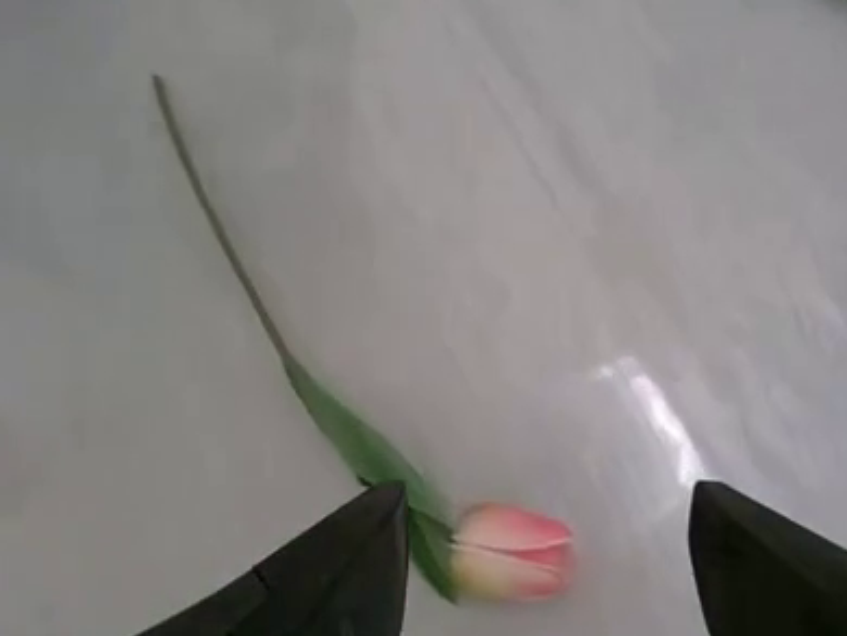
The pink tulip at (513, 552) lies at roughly 9.9 inches from the camera.
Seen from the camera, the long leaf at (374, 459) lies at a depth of 11.3 inches.
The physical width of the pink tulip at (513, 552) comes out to 1.7 inches.
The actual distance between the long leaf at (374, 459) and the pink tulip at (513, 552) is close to 2.8 inches.
